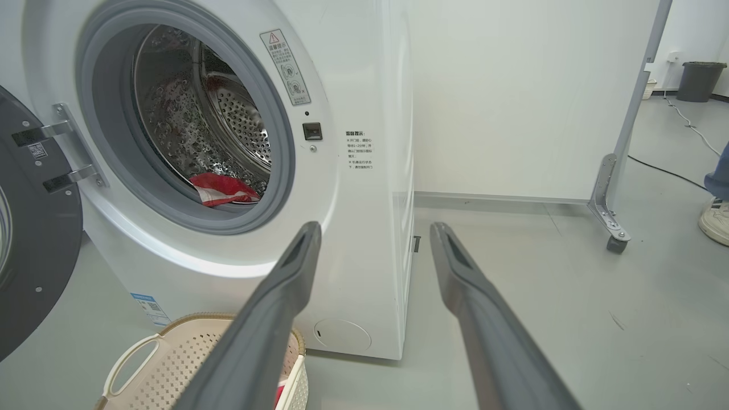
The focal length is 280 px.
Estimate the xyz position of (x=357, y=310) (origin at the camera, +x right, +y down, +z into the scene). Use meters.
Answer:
(-0.010, 0.137, 0.456)

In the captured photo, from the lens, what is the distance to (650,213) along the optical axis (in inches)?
33.66

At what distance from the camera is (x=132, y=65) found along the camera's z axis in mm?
395

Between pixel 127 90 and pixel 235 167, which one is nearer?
pixel 127 90

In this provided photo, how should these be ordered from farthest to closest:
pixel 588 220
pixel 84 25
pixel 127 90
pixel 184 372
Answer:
1. pixel 588 220
2. pixel 184 372
3. pixel 127 90
4. pixel 84 25

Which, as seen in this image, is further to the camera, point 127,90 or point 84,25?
point 127,90

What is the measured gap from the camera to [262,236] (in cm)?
43.1

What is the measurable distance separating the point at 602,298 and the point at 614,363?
172 millimetres

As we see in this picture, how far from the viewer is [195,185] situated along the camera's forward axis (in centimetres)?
48.6

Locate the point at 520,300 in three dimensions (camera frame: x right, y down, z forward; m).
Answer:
(0.356, 0.171, 0.629)

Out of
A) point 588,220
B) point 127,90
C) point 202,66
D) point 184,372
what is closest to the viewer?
point 127,90

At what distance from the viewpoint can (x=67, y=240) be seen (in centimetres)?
39.7

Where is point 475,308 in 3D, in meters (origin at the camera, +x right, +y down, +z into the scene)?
(0.030, 0.022, 0.076)

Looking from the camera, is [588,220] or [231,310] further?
[588,220]

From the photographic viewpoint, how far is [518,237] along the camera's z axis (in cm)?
82.5

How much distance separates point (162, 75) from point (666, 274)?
122.2 centimetres

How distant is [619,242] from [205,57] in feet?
3.684

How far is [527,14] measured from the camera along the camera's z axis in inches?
24.62

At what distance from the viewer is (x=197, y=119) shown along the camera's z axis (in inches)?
26.82

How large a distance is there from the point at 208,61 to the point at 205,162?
0.237m

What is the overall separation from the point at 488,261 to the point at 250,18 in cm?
72.1

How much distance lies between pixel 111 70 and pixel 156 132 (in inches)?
5.56

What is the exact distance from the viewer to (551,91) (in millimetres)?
694
